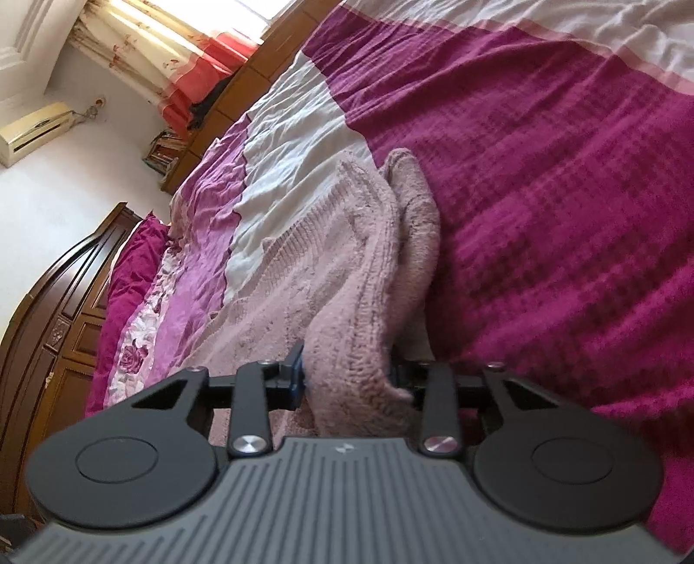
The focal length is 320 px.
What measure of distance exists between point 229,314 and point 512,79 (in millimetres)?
351

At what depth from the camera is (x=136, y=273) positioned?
1.072 meters

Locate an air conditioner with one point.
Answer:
[32,132]

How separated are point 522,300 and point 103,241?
6.746ft

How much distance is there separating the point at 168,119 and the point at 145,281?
5.537ft

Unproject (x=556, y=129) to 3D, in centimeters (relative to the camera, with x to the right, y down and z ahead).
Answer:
(10.8, -7.4, 13.1)

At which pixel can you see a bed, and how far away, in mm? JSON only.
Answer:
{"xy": [564, 195], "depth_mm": 117}

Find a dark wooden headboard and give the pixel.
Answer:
(57, 313)

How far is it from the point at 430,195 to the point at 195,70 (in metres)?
2.494

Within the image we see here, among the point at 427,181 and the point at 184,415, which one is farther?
the point at 427,181

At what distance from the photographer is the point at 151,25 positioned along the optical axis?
1.564 meters

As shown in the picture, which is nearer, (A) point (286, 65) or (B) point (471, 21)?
(B) point (471, 21)

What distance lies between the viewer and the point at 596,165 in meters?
0.106

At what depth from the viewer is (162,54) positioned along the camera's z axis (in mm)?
1722

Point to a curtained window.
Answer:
(173,39)

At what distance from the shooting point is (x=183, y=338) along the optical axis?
0.522m

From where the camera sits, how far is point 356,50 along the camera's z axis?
556 mm

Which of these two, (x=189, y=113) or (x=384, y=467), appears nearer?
(x=384, y=467)

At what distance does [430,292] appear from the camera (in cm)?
16.1

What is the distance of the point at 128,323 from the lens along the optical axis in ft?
2.916

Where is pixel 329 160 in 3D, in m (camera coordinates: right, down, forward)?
(-0.019, -0.122, 0.342)
